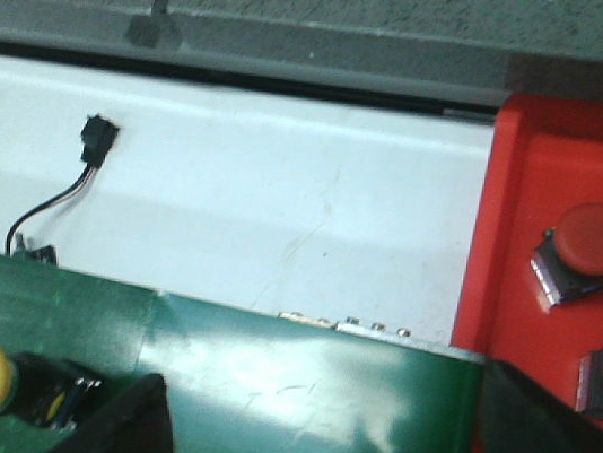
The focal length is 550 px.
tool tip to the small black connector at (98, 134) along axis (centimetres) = 33.2
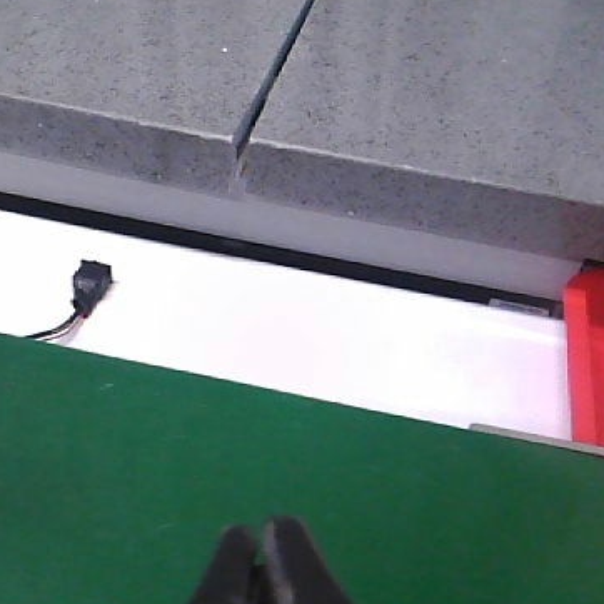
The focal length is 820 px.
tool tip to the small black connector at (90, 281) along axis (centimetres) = 40.2
